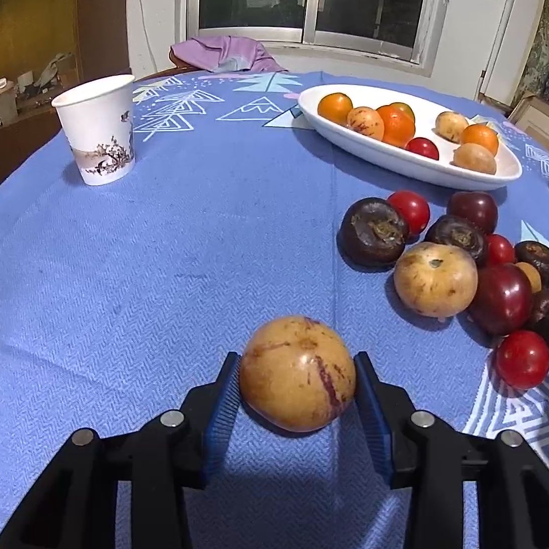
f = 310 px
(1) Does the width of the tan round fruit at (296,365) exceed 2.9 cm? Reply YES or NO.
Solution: YES
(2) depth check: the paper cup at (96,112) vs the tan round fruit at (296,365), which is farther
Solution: the paper cup
